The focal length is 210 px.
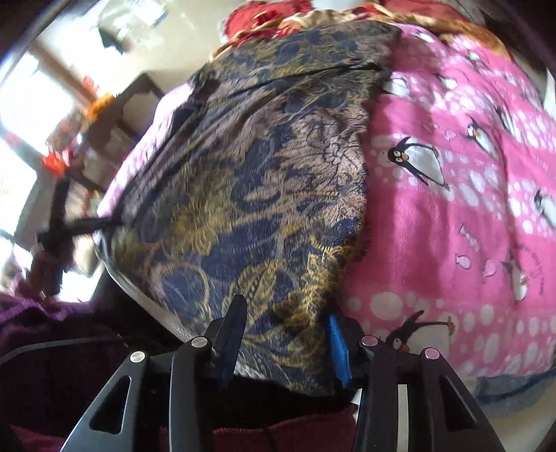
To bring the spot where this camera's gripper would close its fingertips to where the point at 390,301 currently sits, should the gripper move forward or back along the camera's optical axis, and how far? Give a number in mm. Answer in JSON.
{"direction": "back", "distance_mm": 22}

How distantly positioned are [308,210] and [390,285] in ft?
0.262

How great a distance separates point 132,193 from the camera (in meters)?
0.324

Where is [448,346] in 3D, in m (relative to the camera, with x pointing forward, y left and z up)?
(0.089, -0.102, -0.061)

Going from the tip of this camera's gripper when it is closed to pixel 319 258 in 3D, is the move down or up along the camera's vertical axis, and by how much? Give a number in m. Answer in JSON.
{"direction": "up", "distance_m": 0.029}

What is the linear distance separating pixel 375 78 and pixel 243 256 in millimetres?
263

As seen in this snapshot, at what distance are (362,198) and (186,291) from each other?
162 millimetres

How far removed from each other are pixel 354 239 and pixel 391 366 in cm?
8.0

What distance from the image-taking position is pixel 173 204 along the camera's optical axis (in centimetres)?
24.3

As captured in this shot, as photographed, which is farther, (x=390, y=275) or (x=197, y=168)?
(x=197, y=168)

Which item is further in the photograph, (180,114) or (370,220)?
(180,114)

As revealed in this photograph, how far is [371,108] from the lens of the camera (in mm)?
172

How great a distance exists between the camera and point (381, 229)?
12.5cm

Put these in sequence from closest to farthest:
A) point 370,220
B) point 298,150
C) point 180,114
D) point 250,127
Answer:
point 370,220, point 298,150, point 250,127, point 180,114

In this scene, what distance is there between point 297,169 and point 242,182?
0.058 meters

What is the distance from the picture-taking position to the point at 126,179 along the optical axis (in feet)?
1.236

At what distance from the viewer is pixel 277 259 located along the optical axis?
0.480ft

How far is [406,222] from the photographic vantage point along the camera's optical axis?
0.121 metres

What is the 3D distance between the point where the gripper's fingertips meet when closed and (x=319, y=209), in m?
0.073

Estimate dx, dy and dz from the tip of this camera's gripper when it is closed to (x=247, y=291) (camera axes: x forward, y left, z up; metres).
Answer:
(0.015, 0.023, 0.006)

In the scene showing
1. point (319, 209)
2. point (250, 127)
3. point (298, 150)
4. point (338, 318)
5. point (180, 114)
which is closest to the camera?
point (338, 318)

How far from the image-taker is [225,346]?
0.245 ft

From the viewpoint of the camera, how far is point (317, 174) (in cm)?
17.0

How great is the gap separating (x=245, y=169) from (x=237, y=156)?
0.095 feet

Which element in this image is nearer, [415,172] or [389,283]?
[389,283]

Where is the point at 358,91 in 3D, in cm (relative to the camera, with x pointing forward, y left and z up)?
(18.8, -9.1, 17.9)

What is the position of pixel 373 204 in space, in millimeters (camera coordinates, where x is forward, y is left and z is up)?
(136, -64, 29)
